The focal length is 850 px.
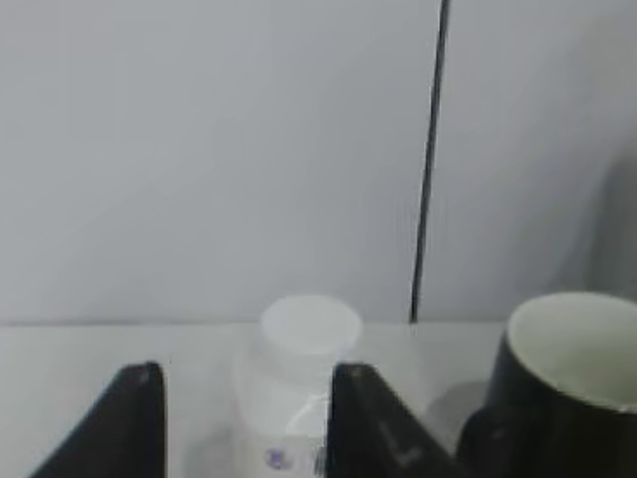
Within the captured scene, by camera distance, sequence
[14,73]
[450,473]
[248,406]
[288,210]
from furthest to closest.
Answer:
[288,210], [14,73], [248,406], [450,473]

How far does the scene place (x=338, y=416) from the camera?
0.350 feet

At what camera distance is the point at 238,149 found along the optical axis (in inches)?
18.36

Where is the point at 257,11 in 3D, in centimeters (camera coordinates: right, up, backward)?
(-3.1, 11.7, -43.1)

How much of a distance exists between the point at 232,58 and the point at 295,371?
197 mm

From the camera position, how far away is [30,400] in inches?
17.59

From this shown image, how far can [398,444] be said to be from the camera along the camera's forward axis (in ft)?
0.314

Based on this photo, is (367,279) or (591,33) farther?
(367,279)

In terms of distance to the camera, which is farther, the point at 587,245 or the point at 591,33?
the point at 587,245

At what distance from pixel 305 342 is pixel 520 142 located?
0.226m

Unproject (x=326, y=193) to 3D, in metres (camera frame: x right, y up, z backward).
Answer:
(0.004, 0.026, -0.485)

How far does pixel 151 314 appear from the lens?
51.2cm

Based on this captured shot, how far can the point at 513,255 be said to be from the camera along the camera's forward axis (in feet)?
1.708

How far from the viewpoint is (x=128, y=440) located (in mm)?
93

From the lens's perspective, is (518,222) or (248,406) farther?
(518,222)

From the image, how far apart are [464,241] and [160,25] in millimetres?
217

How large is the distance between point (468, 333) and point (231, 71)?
0.702 ft

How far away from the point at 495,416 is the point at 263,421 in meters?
0.100

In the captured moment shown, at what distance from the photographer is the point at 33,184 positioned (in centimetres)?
46.3

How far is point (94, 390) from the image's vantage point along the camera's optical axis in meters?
0.457

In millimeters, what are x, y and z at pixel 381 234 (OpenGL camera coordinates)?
(36, 3, -503)

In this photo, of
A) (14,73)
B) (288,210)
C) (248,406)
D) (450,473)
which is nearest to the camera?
(450,473)

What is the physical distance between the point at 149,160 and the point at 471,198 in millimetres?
184
